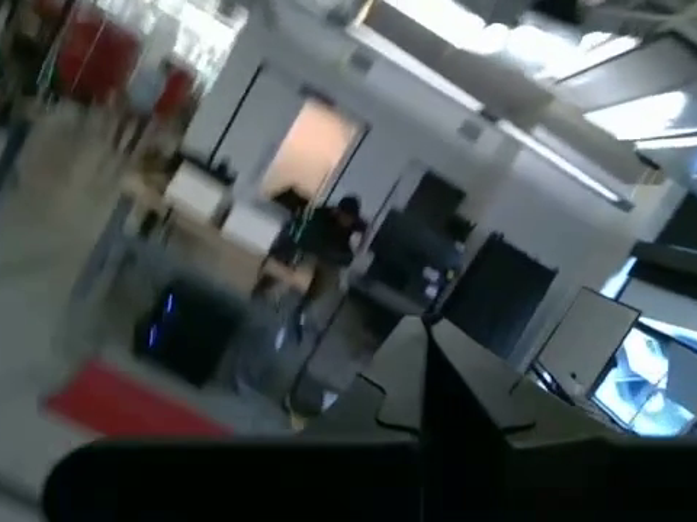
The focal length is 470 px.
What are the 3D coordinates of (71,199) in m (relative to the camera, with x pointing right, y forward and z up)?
(-2.144, 3.739, 0.478)

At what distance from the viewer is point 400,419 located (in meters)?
0.061

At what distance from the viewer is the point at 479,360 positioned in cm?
7.8

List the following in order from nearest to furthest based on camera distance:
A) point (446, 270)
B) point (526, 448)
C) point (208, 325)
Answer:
1. point (526, 448)
2. point (208, 325)
3. point (446, 270)

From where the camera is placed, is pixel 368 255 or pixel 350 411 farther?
pixel 368 255

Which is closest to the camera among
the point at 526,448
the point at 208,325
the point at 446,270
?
the point at 526,448

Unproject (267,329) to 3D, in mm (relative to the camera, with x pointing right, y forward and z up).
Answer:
(-525, 3120, -455)

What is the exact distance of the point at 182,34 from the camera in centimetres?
357.5

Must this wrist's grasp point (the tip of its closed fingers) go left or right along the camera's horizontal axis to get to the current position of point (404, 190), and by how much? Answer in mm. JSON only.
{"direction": "right", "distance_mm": 447}

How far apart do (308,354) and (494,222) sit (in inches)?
73.70

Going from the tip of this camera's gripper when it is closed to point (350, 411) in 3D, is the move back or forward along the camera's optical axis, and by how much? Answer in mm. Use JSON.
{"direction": "back", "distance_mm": 46}

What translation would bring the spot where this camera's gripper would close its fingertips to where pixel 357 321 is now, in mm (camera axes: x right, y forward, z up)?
(57, 3283, -417)

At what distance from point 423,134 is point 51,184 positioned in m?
2.936

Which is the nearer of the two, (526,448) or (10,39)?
(526,448)

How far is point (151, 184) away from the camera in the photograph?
8.922 ft

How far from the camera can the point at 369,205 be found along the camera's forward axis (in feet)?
12.598

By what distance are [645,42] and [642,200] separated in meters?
2.009

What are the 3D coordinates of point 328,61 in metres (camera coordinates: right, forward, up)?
(-0.149, 3.713, 1.577)

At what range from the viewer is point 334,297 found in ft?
10.957

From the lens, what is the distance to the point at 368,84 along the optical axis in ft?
12.250

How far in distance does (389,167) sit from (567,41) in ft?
5.381

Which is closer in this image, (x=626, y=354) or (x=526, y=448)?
(x=526, y=448)

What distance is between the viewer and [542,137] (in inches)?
141.04

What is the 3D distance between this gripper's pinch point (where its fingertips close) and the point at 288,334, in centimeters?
322.7

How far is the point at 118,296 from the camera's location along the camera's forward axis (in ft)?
9.944

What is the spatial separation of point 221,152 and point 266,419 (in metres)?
2.040

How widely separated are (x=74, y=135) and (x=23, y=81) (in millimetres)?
452
